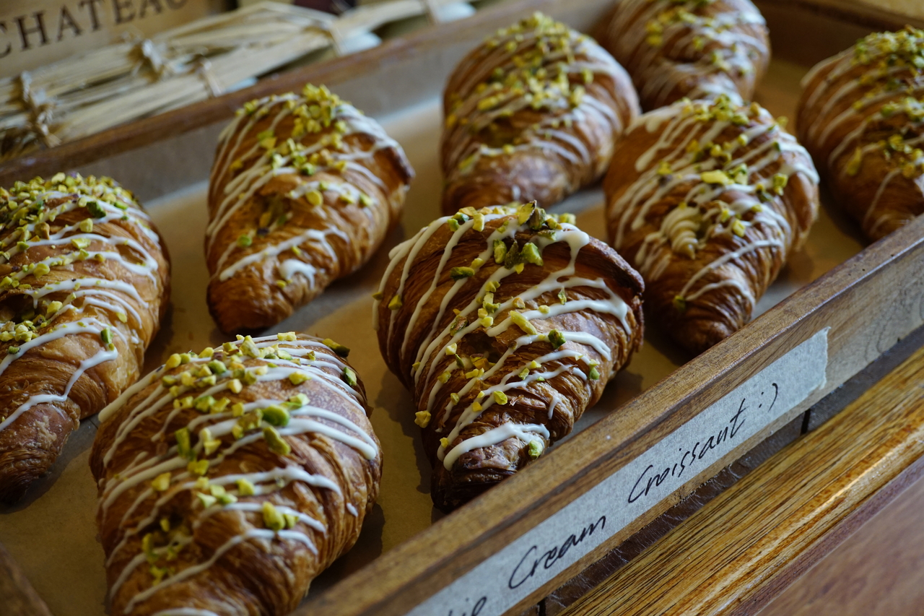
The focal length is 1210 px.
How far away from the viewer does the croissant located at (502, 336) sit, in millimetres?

I'd estimate 442 millimetres.

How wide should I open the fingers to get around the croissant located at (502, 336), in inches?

Probably around 3.6 inches.

